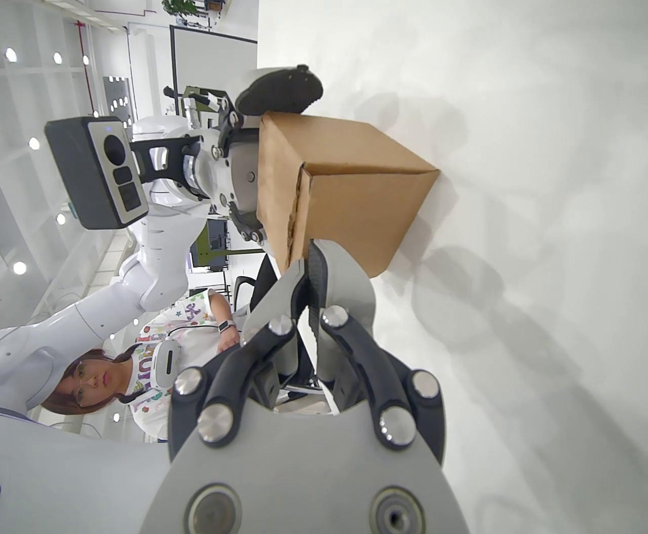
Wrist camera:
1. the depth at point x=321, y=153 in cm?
11 centimetres.
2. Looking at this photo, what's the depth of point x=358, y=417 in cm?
6 centimetres from the camera.
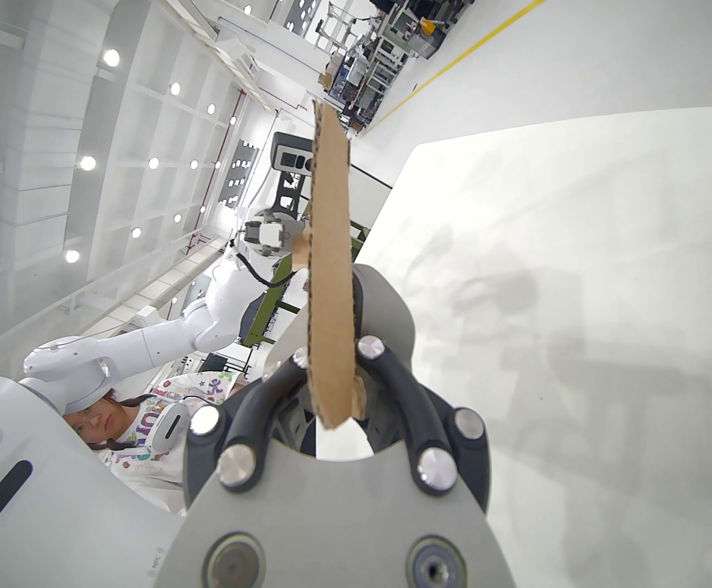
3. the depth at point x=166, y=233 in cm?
616 centimetres.
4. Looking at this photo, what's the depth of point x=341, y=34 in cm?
490 centimetres from the camera.
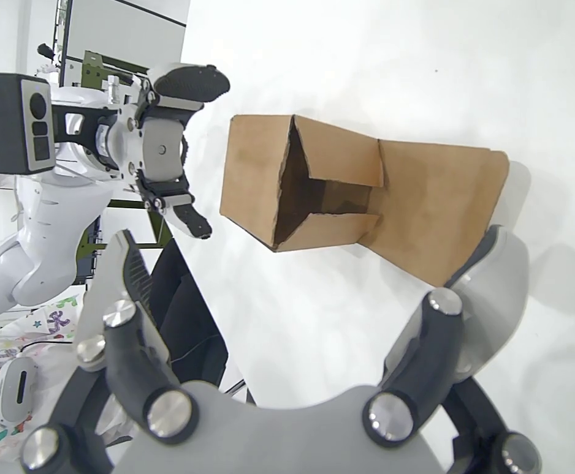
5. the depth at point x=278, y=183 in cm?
17 centimetres.
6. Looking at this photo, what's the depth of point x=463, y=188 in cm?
15 centimetres from the camera.
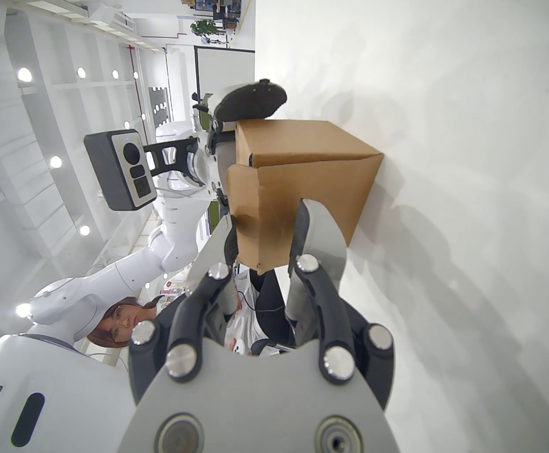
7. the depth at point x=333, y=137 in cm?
14 centimetres.
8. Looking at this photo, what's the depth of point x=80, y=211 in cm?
435 centimetres from the camera.
